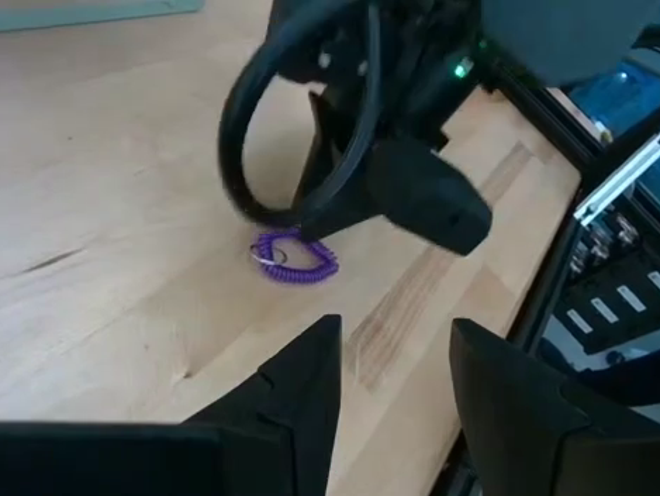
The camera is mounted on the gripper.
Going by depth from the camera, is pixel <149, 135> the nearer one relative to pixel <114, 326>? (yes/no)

No

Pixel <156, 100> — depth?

32.0 centimeters

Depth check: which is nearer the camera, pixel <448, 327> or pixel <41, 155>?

Pixel <41, 155>

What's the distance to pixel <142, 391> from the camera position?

22.4 centimeters

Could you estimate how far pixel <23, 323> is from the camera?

21.5 centimeters

